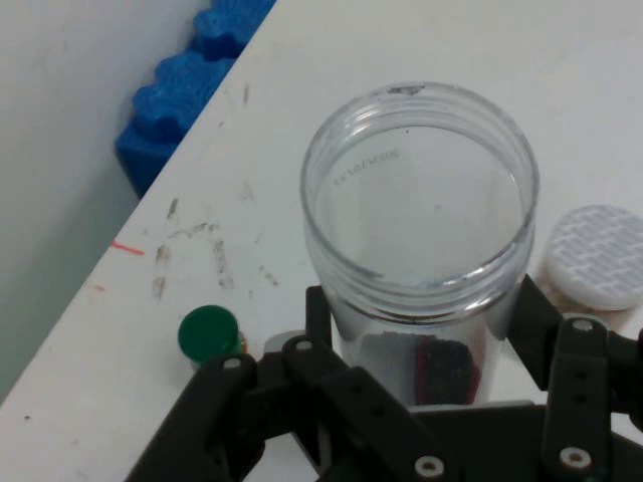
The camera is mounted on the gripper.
Quick one: how much further out is the point at column 262, row 125 than the white lid @ column 597, row 255?
Answer:
~244 mm.
Quick one: how much further out is the jar @ column 422, row 171 than the point at column 558, row 451?
Answer:
~82 mm.
Quick one: how much further out is the point at column 583, row 53 than the point at column 589, row 295?
Answer:
~274 mm.
